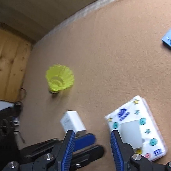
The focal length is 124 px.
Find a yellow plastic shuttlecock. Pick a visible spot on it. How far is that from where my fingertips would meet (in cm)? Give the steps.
Where the fingertips would meet: pixel (93, 136), depth ≈ 12.9 cm
Yellow plastic shuttlecock: pixel (60, 78), depth ≈ 28.0 cm
Forward = object depth − fingertip depth = 28.0 − 12.9 = 15.1 cm
Right of the fingertips ≈ -7.6 cm
Down from the fingertips ≈ -9.2 cm
Total distance = √(forward² + right² + down²) = √(15.1² + (-7.6)² + (-9.2)²) = 19.2 cm
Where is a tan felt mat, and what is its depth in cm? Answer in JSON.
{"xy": [131, 23], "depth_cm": 17.9}
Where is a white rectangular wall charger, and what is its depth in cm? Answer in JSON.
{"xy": [72, 122], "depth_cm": 21.4}
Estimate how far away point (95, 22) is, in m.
0.248
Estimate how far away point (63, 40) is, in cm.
35.1
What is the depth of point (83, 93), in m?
0.239
